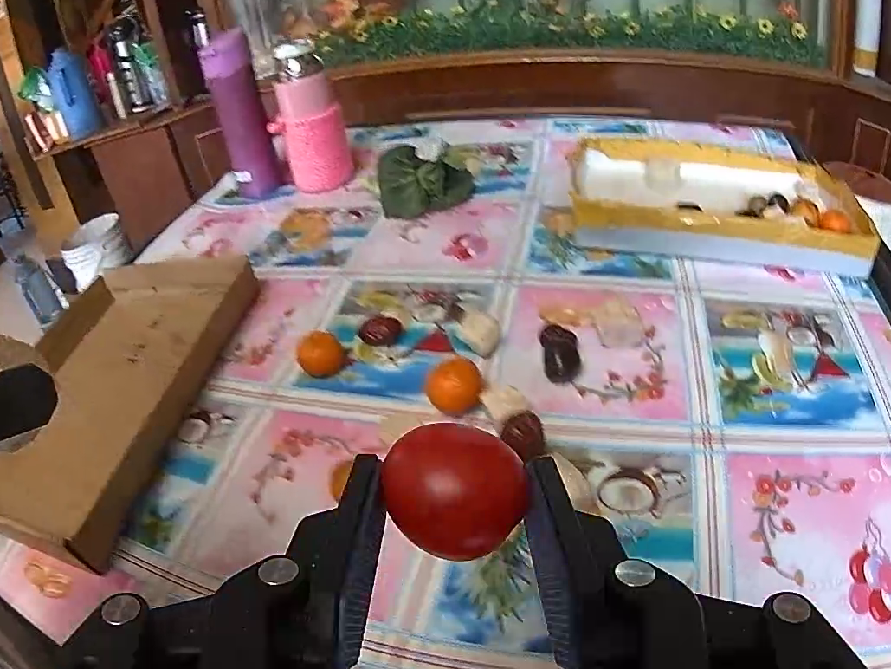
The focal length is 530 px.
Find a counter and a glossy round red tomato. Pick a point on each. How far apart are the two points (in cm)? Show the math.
Counter: at (784, 512), depth ≈ 24.0 cm
Glossy round red tomato: at (453, 490), depth ≈ 10.2 cm
Gap across the image ≈ 19.8 cm
Depth gap = 24.0 - 10.2 = 13.8 cm
Distance = √(gap across the image² + depth gap²) = √(19.8² + 13.8²) = 24.1 cm
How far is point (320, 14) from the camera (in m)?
1.331
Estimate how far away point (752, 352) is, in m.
0.337
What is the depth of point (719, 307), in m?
0.378
